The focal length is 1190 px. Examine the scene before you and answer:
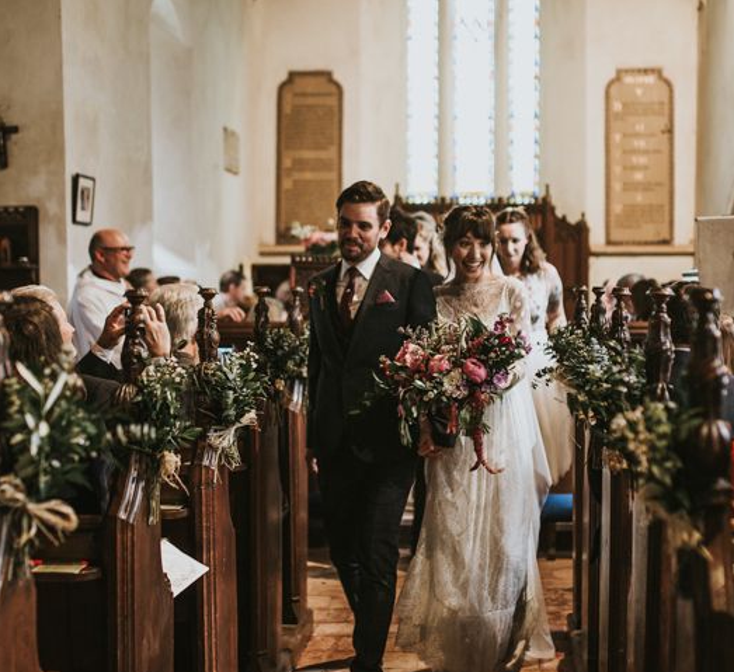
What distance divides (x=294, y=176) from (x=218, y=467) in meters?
10.9

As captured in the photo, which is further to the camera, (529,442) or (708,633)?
(529,442)

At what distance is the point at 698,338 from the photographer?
81.6 inches

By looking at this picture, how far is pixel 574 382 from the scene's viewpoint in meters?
3.64

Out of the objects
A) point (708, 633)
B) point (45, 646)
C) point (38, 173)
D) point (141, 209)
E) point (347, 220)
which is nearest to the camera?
point (708, 633)

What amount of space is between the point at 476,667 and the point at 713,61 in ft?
33.7

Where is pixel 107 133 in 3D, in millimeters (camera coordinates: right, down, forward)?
(-1974, -1536, 8945)

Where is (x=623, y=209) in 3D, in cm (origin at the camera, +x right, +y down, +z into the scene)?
(298, -147, 1377)

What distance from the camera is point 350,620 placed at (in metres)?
5.10

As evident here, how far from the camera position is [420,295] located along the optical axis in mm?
3960

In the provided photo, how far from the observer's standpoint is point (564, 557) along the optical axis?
6.09 meters

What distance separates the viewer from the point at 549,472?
5565mm

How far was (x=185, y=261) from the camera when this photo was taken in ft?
38.0

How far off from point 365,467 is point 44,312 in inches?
56.1

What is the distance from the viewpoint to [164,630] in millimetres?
2887

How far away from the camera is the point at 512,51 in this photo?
14262mm

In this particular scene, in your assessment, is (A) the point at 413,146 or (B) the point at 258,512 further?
(A) the point at 413,146

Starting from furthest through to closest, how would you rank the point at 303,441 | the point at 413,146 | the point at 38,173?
the point at 413,146
the point at 38,173
the point at 303,441

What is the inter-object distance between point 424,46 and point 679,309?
36.4 feet

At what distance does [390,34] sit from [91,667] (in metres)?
12.5

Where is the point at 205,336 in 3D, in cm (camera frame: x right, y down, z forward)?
(-52, 0, 381)

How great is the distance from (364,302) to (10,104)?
507cm

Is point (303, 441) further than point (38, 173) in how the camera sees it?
No
